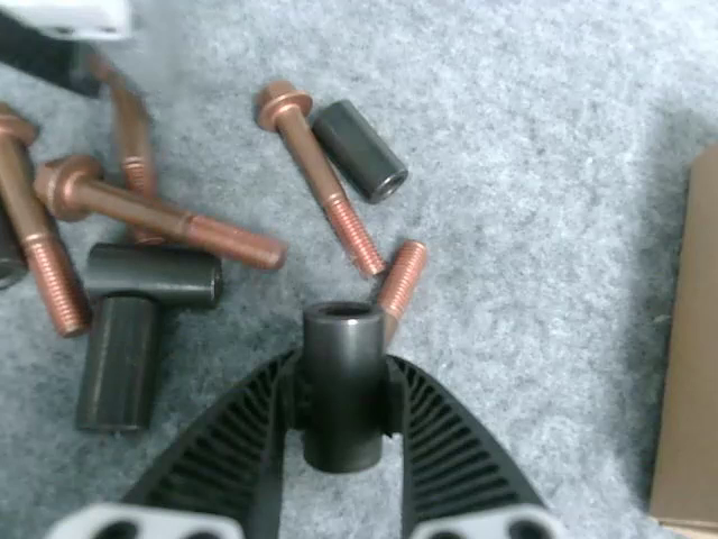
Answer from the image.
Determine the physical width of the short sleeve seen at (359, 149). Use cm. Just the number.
1.8
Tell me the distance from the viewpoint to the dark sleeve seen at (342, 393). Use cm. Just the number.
11.2
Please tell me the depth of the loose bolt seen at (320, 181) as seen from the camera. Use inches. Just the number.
6.6
